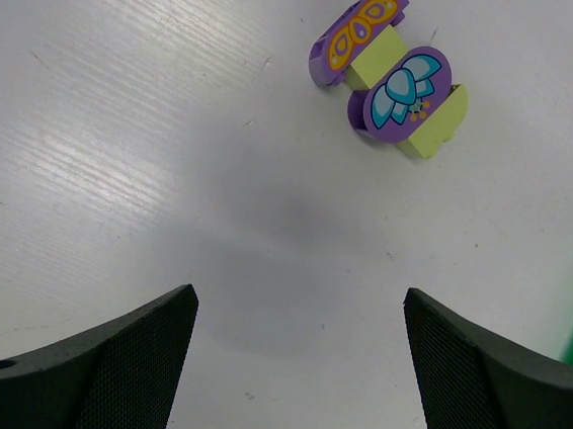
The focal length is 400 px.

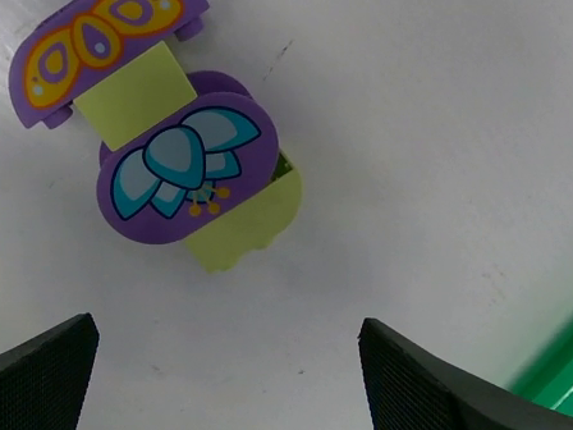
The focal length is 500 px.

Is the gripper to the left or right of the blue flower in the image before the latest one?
left
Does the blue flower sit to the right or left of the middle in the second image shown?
left
